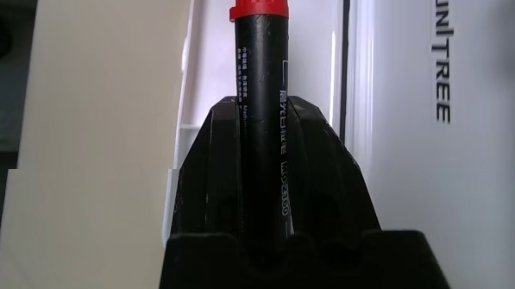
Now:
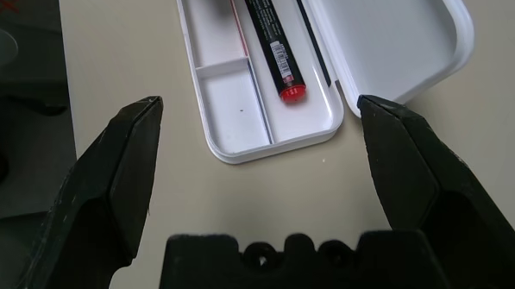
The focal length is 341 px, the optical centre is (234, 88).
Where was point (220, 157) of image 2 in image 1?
hidden
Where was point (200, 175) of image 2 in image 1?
[151, 253]
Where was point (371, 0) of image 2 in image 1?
[439, 151]
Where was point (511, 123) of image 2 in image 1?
out of view
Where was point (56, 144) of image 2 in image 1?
hidden
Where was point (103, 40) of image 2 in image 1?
[83, 39]
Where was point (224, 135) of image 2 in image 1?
hidden
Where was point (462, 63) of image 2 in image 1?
out of view
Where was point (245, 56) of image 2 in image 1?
hidden
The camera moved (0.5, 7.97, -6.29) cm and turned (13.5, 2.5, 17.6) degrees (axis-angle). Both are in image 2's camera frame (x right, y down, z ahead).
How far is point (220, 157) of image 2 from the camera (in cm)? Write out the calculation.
Same point in image 1: hidden, so can't triangulate
Depth ≈ 21.2 cm
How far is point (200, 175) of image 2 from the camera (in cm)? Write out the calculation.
Same point in image 1: (151, 253)
Lens distortion: small
Corrected for the turn = (151, 253) rotated by (-13.5, -2.5, -17.6) degrees = (197, 393)
Shift in y = 393 − 175 = 218 px
Pixels from centre = 393 − 88 = 305 px
Depth = (focal length × move down − pixels from centre × move ahead) ÷ shift = (341 × 7.97 − 305 × (-6.29)) ÷ 218 = (2717.77 − (-1918.45)) ÷ 218 = 4636.22 ÷ 218 = 21.3 cm
